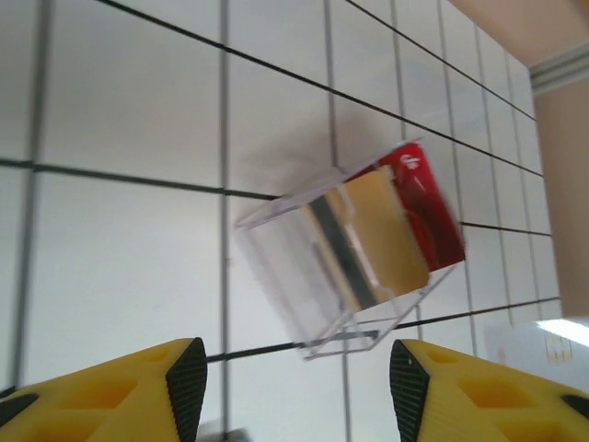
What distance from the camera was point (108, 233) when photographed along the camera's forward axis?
0.185 m

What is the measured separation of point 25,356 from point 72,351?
0.018 meters

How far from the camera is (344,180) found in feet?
0.770

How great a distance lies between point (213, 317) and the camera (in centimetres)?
21.4

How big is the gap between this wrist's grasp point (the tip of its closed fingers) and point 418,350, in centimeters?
3.0

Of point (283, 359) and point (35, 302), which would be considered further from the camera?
point (283, 359)

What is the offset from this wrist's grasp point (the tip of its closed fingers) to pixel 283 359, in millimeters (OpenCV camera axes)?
(-7, 56, 146)

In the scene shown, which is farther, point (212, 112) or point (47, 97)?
point (212, 112)

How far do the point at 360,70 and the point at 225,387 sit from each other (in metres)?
0.285

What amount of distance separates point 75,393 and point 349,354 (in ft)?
0.780

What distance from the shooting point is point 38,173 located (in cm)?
17.0

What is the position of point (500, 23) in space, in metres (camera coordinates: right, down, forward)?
(0.307, -0.296, 0.534)

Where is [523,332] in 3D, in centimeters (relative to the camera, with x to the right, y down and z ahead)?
(30.3, 14.4, 47.4)

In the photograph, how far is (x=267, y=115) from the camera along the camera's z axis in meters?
0.260

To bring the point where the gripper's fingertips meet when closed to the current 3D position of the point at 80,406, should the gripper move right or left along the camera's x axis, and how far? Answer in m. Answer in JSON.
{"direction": "left", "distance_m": 0.039}

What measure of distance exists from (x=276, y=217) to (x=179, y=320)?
0.298 feet

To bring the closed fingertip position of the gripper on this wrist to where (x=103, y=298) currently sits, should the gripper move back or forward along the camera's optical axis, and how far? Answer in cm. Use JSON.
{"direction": "forward", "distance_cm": 8.6}

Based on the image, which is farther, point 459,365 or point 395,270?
point 395,270

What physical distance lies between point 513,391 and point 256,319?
0.180 m

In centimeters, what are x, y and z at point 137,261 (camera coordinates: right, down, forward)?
(-8.2, 2.1, 19.2)

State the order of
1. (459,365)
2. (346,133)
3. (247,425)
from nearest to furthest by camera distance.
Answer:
1. (459,365)
2. (247,425)
3. (346,133)

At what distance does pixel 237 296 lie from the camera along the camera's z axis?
0.226m

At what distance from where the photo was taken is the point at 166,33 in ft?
0.722

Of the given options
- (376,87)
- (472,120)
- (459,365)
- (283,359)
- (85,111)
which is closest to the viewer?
(459,365)

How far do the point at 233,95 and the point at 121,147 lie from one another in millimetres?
85

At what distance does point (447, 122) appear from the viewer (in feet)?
1.394

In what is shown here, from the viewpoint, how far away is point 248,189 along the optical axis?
0.242m
